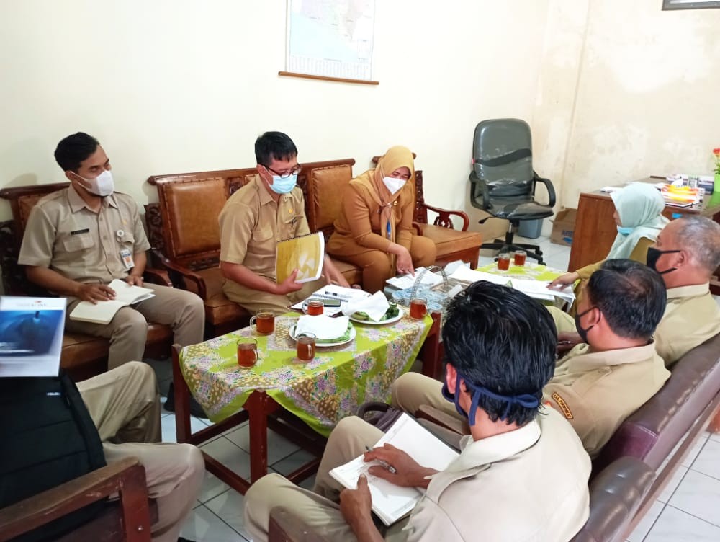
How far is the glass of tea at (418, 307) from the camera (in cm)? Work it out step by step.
Edge pixels: (417, 298), (417, 319)
Physical span ≈ 8.8 cm
Span in the image = 319 − 298 = 21 px
Focal length ≈ 550 px
Distance = focal length × physical span ÷ span in the image = 550 × 8.8 ÷ 21 = 230.5 cm
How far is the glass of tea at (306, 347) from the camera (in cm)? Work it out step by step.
Edge pixels: (305, 333), (305, 361)
Physical span ≈ 9.4 cm
Span in the image = 361 − 333 = 28 px
Distance = focal length × physical span ÷ span in the image = 550 × 9.4 ÷ 28 = 184.6 cm
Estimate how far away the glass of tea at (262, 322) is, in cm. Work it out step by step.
Edge pixels: (262, 311), (262, 335)
Physical span ≈ 8.9 cm
Span in the image = 335 − 311 = 24 px
Distance = focal length × physical span ÷ span in the image = 550 × 8.9 ÷ 24 = 204.0 cm
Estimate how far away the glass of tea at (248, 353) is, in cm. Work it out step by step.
Edge pixels: (247, 338), (247, 368)
Physical span ≈ 9.7 cm
Span in the image = 368 − 338 = 30 px
Distance = focal length × physical span ÷ span in the image = 550 × 9.7 ÷ 30 = 177.8 cm
